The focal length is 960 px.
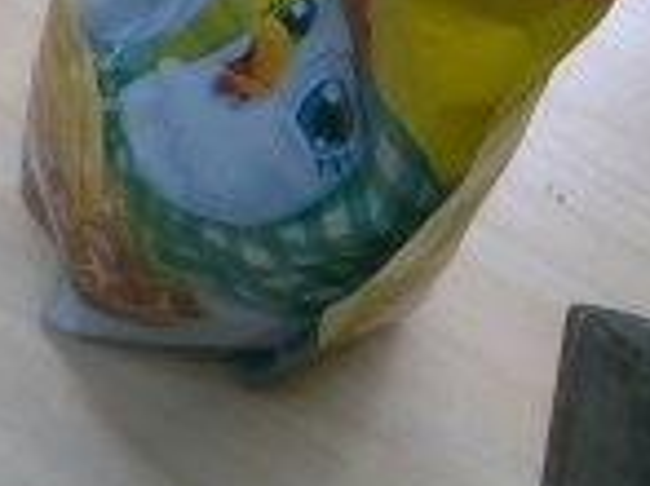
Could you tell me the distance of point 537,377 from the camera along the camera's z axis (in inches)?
7.64

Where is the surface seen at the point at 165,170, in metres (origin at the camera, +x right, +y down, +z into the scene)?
(-0.023, -0.010, 0.135)

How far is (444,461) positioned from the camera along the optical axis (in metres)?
0.17

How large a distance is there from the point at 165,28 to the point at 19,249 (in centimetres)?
7.1

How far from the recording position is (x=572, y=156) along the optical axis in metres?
0.24

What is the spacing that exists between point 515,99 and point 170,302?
6.8cm

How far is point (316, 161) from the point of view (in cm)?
12.2

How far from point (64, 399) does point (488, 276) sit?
9.2 centimetres

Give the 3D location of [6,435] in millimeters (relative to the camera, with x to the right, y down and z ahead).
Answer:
(-55, 33, 158)

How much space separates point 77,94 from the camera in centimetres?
14.4

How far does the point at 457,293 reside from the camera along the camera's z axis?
0.20 m

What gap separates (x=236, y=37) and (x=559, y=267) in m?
0.11

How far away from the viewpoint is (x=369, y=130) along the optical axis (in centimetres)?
11.4

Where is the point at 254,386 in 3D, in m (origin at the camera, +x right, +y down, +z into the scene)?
(-0.013, 0.026, 0.176)

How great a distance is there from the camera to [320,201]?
0.401 feet

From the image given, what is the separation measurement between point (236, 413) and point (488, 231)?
0.246ft

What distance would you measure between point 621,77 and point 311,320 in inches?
6.04

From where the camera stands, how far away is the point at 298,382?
179 mm
